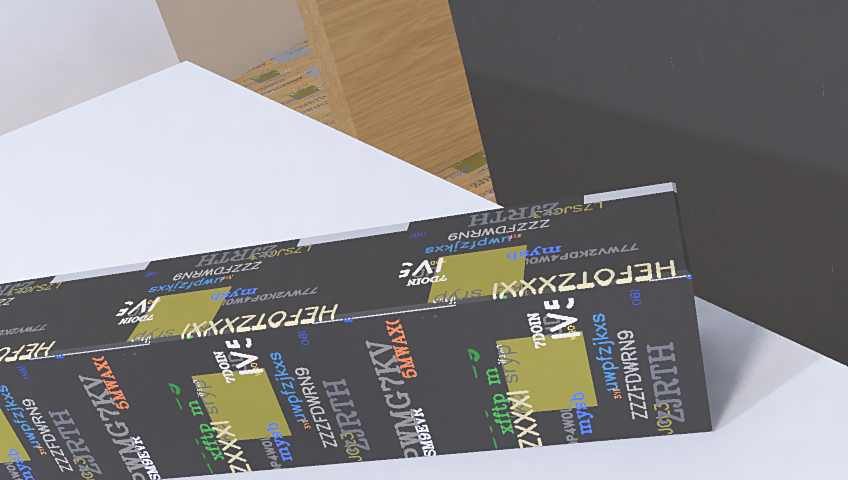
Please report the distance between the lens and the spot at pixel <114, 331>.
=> That's 8.7 in.
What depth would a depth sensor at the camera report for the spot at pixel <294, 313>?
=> It's about 8.2 in away.
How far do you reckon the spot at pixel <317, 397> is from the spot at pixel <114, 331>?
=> Roughly 2.0 in in a straight line.
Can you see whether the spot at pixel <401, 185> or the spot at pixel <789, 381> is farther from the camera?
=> My answer is the spot at pixel <401, 185>.
